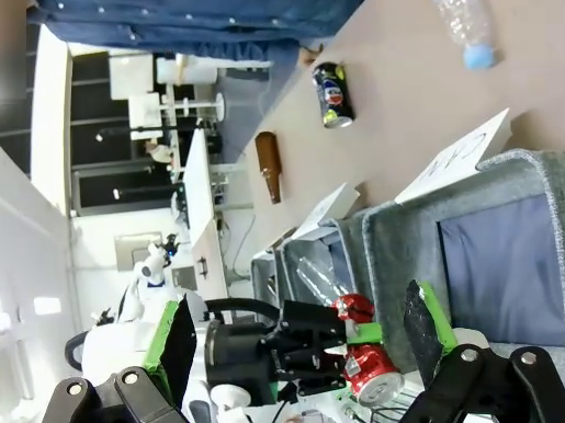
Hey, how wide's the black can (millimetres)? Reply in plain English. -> roughly 53 mm
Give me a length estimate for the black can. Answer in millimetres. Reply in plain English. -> That's around 119 mm.
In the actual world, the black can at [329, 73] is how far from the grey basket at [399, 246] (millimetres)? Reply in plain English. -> I get 338 mm.
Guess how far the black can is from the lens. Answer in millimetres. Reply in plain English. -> 678 mm from the camera.
